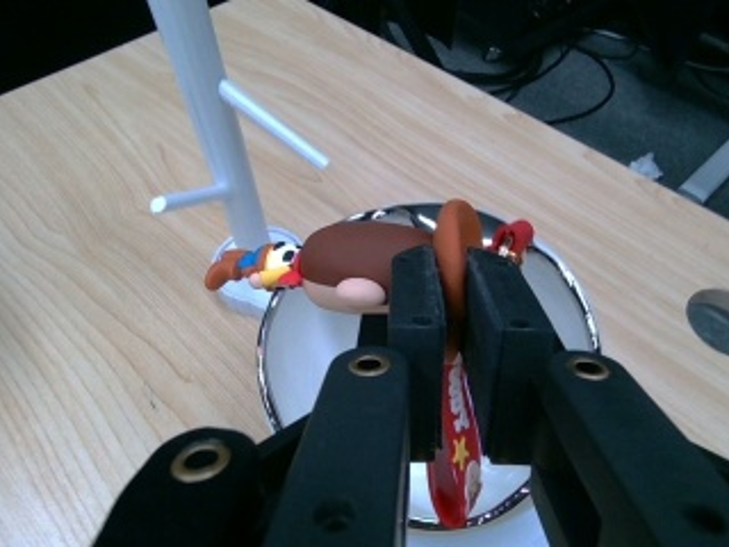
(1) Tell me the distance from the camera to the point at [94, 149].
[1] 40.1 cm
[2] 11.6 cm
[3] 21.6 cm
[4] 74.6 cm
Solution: [1] 40.1 cm
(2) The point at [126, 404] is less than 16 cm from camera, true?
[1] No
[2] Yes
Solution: [1] No
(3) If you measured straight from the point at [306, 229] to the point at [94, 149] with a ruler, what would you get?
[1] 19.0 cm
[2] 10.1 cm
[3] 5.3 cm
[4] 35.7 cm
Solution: [1] 19.0 cm
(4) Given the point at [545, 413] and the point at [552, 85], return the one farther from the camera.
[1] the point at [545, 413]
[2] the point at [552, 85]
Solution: [2] the point at [552, 85]
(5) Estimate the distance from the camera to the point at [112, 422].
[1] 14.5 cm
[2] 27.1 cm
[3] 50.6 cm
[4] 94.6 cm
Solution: [2] 27.1 cm
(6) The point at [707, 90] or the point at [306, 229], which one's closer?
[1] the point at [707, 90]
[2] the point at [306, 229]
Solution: [2] the point at [306, 229]
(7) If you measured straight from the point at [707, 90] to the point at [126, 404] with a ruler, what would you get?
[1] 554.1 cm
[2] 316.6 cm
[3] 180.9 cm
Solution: [3] 180.9 cm
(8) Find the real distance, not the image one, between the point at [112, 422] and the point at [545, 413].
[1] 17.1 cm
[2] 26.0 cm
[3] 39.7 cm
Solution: [2] 26.0 cm
